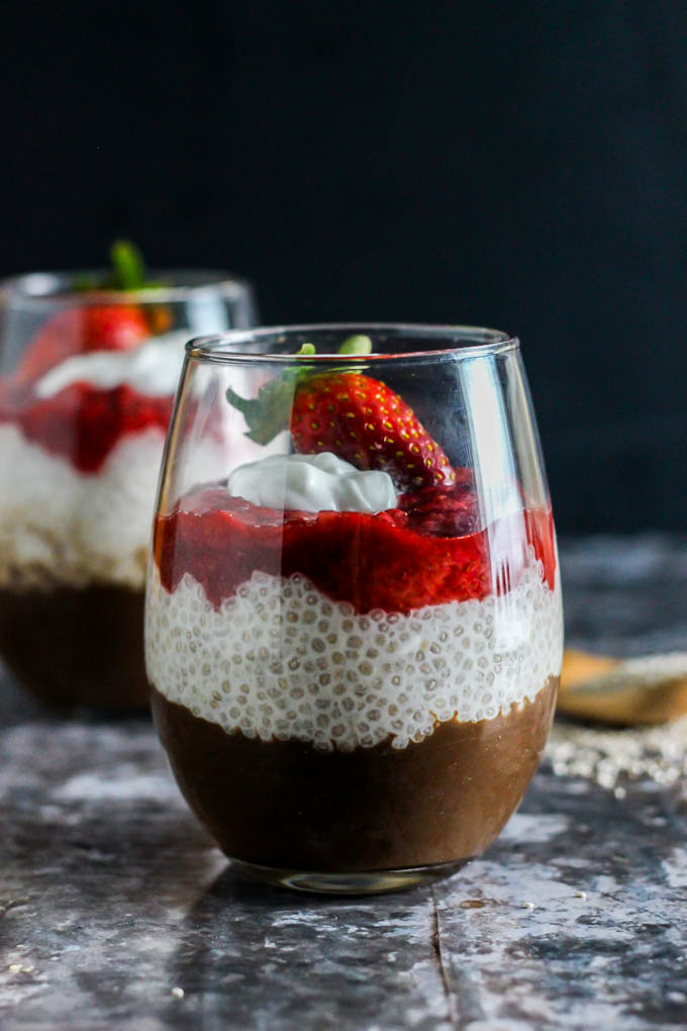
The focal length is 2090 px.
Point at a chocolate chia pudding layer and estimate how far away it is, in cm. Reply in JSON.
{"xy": [356, 790], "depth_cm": 43.3}
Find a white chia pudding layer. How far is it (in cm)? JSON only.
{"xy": [350, 660], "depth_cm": 42.5}
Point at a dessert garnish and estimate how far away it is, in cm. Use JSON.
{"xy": [347, 419], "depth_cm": 42.7}
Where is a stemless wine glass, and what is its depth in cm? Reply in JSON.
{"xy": [352, 601], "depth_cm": 42.3}
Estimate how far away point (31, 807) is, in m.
0.515
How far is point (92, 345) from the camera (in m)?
0.577
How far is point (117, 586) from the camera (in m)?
0.571
